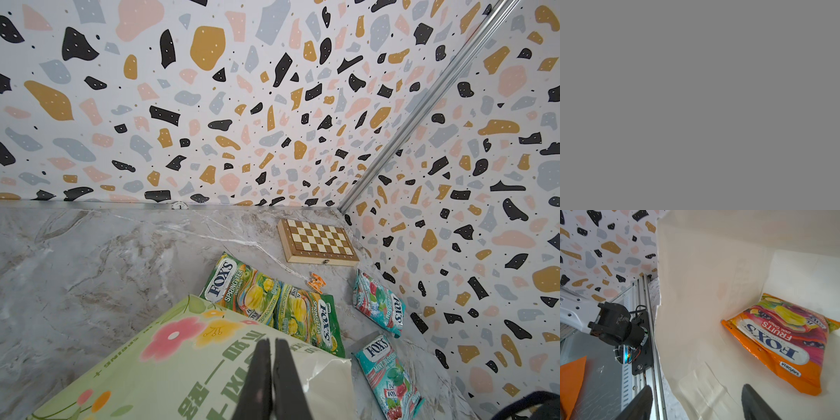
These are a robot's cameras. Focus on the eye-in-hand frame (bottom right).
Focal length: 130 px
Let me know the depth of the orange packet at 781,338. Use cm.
21 cm
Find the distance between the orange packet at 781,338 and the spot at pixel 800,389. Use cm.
7 cm
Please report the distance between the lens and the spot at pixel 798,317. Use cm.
23 cm
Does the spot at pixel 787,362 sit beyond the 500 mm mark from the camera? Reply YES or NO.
NO
